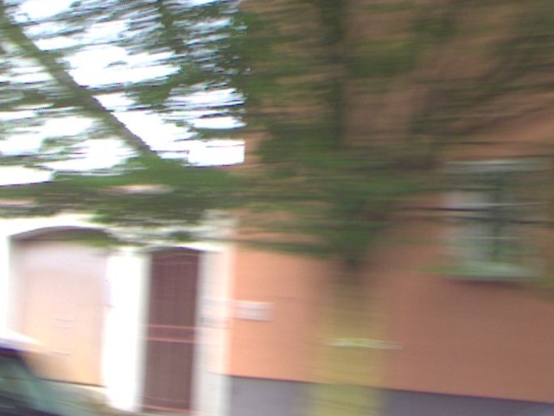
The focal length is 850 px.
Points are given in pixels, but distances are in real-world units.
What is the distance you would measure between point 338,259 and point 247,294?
5.12m

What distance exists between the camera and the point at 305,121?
5003 millimetres

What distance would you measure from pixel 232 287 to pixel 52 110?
176 inches

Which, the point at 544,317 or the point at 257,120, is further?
the point at 544,317

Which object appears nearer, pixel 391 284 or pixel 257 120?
pixel 257 120

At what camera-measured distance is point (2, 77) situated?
6.39 meters

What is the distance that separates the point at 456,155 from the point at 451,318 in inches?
144

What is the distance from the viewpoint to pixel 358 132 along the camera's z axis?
5.40 m

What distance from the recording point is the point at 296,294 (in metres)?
9.76

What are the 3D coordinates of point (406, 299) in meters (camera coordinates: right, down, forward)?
(1.39, 0.94, 9.02)

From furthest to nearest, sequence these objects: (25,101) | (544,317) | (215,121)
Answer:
1. (544,317)
2. (25,101)
3. (215,121)

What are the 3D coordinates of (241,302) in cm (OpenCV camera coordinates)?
(-41, 109, 1013)

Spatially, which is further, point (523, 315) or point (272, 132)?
point (523, 315)

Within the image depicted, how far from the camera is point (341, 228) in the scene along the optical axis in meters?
5.32

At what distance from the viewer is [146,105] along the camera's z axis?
6395 millimetres

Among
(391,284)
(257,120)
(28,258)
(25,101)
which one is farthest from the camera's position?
(28,258)

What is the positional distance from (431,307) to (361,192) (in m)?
3.77

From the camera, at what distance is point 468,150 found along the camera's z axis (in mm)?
5367

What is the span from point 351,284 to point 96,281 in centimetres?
762

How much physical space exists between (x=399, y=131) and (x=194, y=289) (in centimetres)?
651

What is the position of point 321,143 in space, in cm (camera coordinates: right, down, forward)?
(32, -42, 611)

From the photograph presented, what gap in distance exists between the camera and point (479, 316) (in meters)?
8.54

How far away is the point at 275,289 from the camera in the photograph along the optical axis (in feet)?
32.6
